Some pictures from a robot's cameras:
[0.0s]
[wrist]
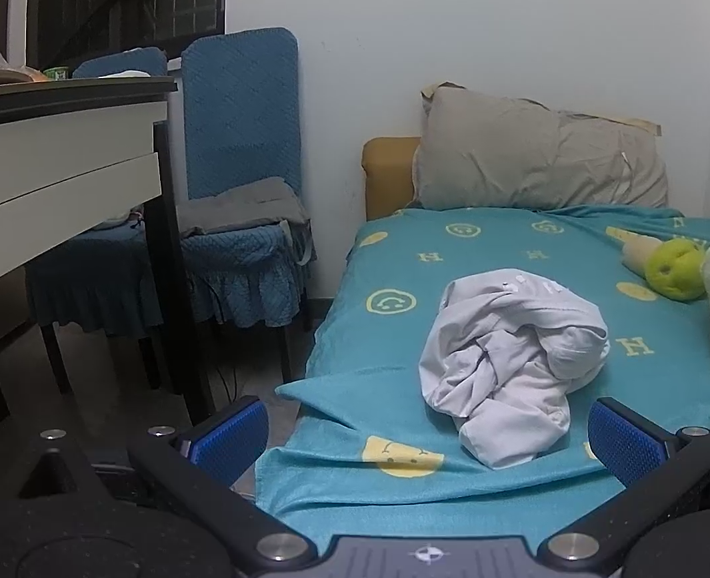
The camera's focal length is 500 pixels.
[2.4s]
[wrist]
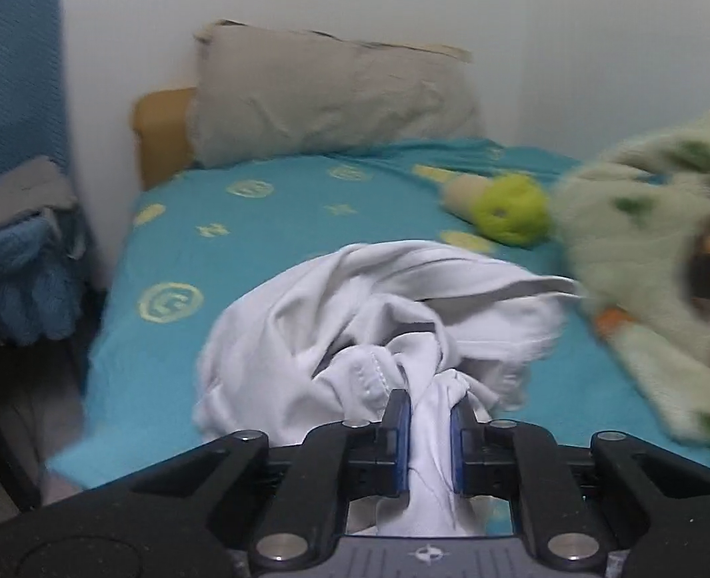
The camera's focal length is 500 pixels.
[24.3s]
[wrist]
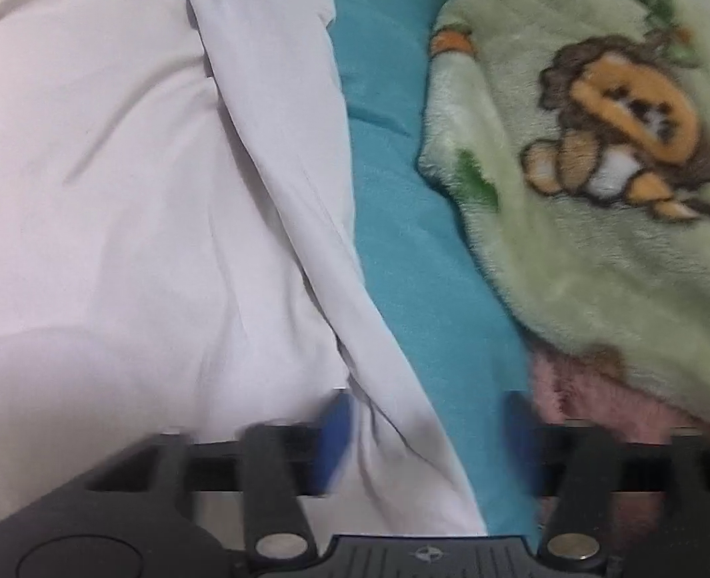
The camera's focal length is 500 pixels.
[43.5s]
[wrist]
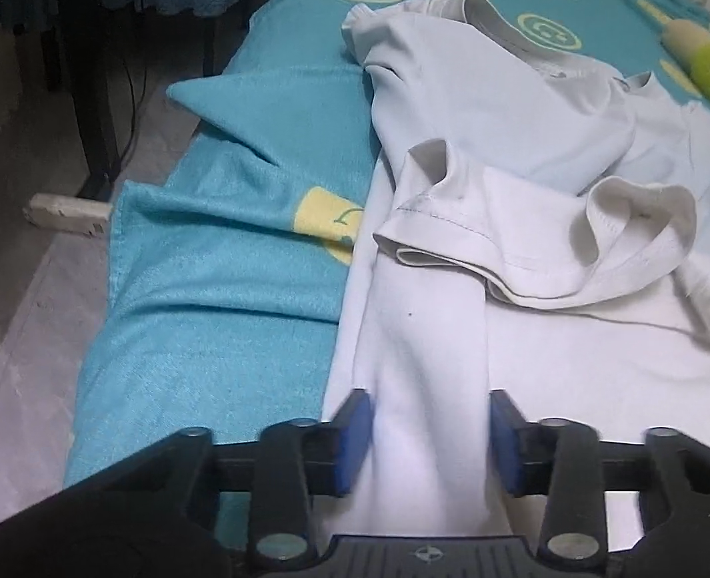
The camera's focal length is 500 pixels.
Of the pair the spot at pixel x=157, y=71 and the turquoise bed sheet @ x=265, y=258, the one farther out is the spot at pixel x=157, y=71.
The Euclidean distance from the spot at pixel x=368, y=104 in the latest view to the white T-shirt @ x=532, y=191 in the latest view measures 14.1 cm.
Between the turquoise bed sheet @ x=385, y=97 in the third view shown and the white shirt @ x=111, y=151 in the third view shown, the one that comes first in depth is the white shirt.
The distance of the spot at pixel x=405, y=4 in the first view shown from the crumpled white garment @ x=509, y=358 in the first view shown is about 120.3 cm.
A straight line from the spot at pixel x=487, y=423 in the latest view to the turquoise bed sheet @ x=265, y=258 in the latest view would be 12.4 cm long.
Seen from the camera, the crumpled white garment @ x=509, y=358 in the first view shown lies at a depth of 42.5 cm.
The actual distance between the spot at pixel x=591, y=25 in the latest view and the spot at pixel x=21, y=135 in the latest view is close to 103.7 cm.
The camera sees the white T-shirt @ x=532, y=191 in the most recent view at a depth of 20.5 cm.
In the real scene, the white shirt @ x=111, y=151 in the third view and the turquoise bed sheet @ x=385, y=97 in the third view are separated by 19.3 cm, point to point.
